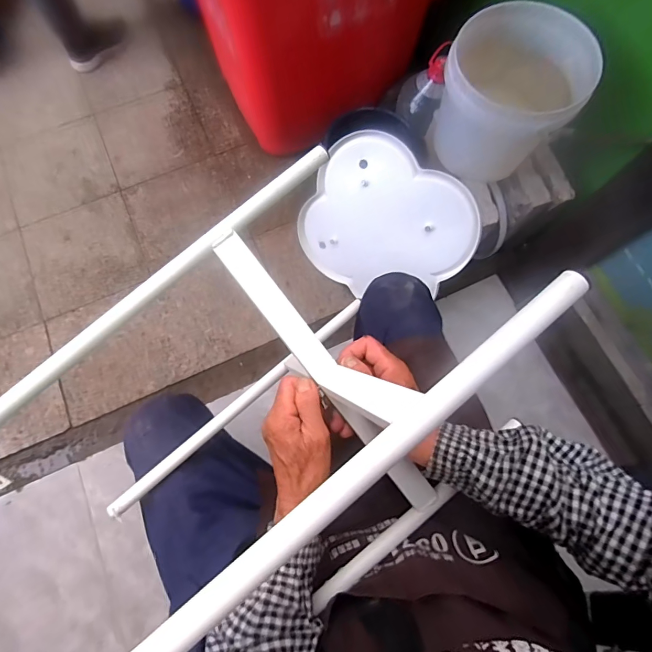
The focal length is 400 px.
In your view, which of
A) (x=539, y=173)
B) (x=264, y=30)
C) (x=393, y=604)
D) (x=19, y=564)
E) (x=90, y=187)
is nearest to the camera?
(x=393, y=604)

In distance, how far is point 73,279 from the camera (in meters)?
1.073

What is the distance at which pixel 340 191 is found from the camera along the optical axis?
3.025ft

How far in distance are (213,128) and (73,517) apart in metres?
1.099

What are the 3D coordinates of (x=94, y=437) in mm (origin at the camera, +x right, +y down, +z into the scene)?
(-588, 280, 1019)

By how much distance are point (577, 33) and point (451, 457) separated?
708mm

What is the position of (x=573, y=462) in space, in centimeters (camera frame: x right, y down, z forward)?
(24.2, 13.3, 40.9)

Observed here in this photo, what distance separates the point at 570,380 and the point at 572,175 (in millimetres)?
496

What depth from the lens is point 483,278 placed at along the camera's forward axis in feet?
3.630

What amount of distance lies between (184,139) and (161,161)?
97mm

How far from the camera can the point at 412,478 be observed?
470mm

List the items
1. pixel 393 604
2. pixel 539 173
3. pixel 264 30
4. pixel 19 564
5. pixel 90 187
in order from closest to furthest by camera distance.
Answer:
pixel 393 604 → pixel 264 30 → pixel 539 173 → pixel 19 564 → pixel 90 187

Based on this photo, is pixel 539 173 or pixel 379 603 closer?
pixel 379 603

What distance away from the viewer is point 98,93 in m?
1.169

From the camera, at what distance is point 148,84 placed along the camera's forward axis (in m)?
1.185

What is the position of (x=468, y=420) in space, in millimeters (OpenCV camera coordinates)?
(197, 129, 569)

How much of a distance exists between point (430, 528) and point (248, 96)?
977 millimetres

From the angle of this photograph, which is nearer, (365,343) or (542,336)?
(365,343)

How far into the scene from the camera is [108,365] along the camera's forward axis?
1.049m

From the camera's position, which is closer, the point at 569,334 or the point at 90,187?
the point at 569,334

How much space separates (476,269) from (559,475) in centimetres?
79.2

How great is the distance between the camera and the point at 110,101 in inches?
45.90

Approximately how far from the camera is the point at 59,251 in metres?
1.090
